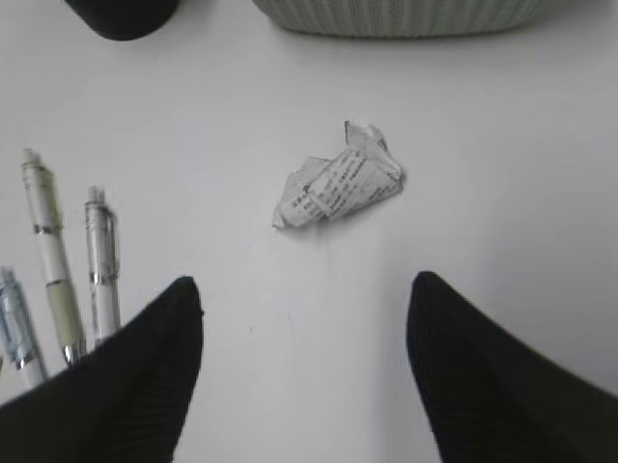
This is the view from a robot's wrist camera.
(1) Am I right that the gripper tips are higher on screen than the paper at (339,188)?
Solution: No.
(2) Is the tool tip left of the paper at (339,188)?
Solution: Yes
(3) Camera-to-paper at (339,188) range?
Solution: Approximately 23.8 centimeters.
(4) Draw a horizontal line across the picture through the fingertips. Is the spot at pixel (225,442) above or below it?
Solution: Below.
